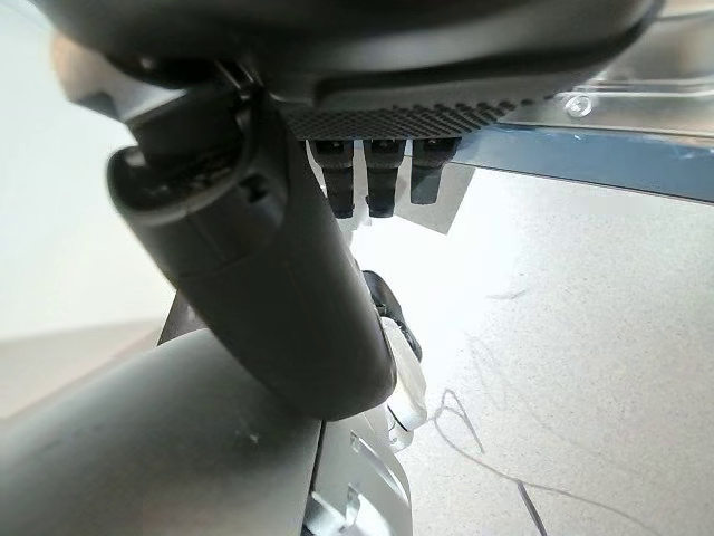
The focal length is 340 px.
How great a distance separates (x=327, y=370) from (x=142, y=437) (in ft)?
0.12

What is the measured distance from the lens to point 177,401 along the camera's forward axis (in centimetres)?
7.2

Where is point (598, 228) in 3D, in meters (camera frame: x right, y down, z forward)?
(0.442, -0.090, 0.615)

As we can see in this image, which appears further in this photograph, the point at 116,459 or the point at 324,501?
the point at 324,501

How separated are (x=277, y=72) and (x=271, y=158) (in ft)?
0.04

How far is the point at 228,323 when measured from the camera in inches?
2.42

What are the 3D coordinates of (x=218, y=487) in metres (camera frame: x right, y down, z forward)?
(-0.026, 0.040, 0.063)

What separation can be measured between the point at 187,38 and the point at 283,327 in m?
0.05

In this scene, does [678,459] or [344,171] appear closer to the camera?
[344,171]

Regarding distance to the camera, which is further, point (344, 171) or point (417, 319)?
point (417, 319)

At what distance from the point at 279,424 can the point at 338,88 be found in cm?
7.3

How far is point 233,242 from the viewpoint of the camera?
0.05 metres

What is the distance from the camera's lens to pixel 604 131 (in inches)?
4.94

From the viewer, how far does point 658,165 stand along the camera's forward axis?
4.89 inches

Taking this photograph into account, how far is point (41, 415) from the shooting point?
0.207 feet

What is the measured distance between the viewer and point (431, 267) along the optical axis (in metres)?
0.67

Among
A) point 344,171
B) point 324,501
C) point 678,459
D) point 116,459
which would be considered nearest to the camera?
point 116,459

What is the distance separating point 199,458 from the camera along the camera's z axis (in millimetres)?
65

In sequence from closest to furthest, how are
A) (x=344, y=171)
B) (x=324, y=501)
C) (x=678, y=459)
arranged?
(x=324, y=501), (x=344, y=171), (x=678, y=459)

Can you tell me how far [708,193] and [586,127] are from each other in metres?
0.05

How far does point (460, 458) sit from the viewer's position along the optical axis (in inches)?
25.57

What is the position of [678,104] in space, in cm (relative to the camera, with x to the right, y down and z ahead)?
(10.6, -5.7, 10.8)

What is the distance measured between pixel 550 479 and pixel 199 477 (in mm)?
763
